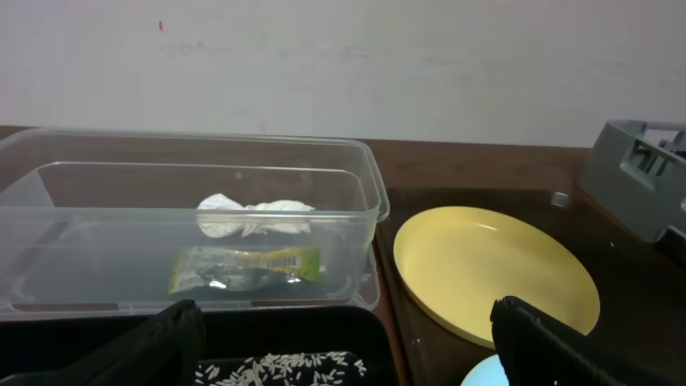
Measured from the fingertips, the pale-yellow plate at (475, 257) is 299 millimetres away.
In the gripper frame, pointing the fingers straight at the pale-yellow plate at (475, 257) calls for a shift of 134 millimetres to the right and 146 millimetres down.
